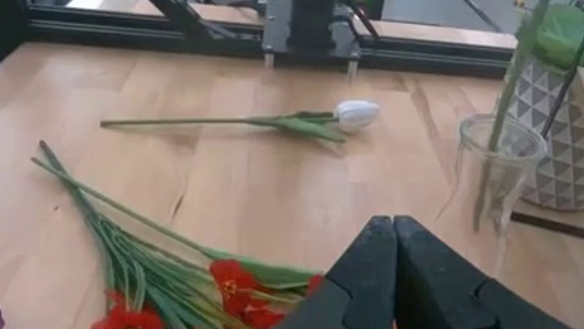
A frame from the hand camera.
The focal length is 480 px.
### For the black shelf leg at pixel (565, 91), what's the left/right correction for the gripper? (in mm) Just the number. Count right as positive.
155

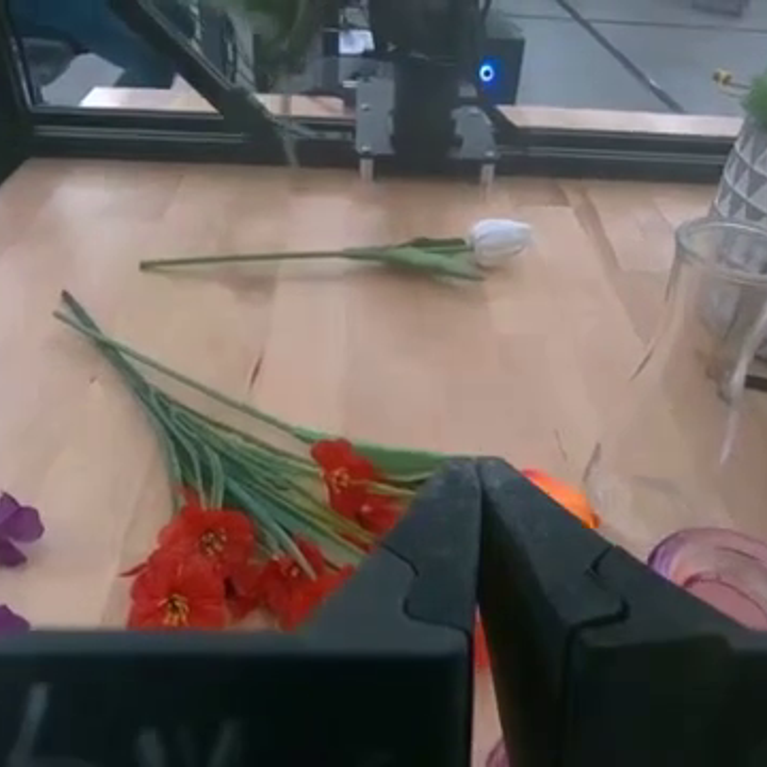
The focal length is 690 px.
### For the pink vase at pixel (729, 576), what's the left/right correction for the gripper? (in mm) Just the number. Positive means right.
53

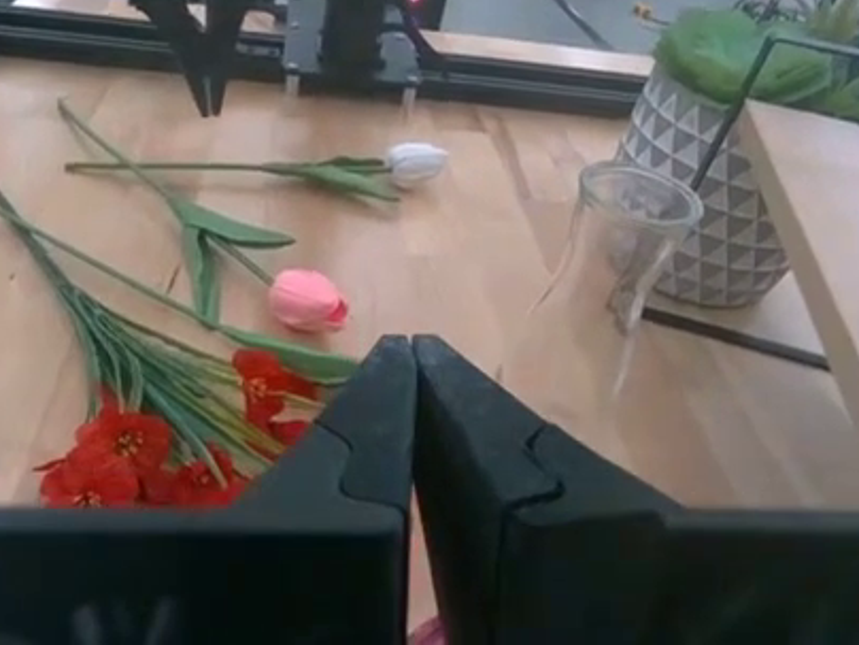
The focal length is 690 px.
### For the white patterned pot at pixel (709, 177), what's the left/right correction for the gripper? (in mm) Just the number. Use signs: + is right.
201

